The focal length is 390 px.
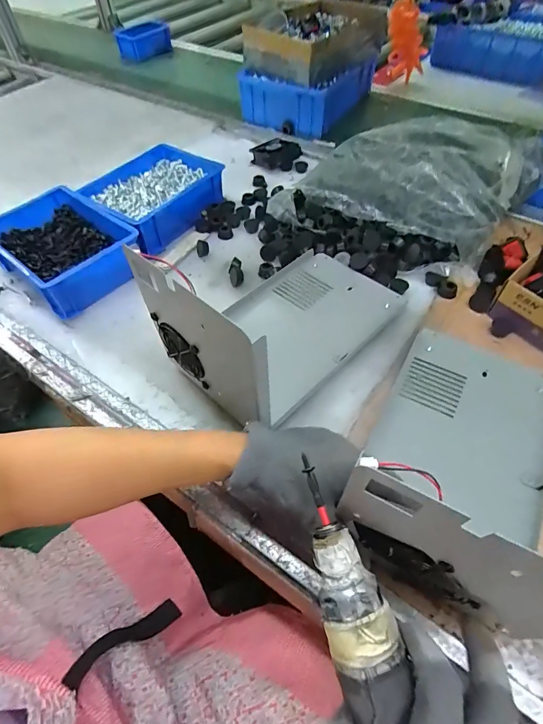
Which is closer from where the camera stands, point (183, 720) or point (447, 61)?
point (183, 720)

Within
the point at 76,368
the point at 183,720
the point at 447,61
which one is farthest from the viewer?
the point at 447,61

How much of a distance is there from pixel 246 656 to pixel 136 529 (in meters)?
0.19

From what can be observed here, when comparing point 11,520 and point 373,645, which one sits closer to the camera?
point 373,645

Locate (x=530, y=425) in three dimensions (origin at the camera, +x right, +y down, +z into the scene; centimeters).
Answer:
(25.9, 6.4, 39.1)

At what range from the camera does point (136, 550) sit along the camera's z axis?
0.45 m

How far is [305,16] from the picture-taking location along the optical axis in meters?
0.82

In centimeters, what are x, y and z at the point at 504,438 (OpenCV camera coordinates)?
(23.1, 7.7, 38.6)

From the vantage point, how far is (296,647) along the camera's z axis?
38.2 centimetres

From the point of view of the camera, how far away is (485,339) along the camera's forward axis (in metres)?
0.48

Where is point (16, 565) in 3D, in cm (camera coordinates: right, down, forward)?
(-28.5, 22.7, 41.8)

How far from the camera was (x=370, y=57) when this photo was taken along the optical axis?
86.4 cm

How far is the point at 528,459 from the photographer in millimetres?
371

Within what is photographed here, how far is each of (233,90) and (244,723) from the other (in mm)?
1272

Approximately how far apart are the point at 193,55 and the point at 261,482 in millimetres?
1351

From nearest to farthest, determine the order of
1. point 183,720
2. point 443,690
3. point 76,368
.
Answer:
point 443,690
point 183,720
point 76,368

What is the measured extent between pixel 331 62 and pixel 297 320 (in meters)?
0.61

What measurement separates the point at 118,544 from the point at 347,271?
0.46m

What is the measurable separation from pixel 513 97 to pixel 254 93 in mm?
621

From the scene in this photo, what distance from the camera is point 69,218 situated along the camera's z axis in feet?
1.99

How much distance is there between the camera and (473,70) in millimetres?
1066

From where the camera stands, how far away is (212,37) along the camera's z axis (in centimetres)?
155.8

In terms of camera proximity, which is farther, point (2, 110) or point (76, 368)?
point (2, 110)
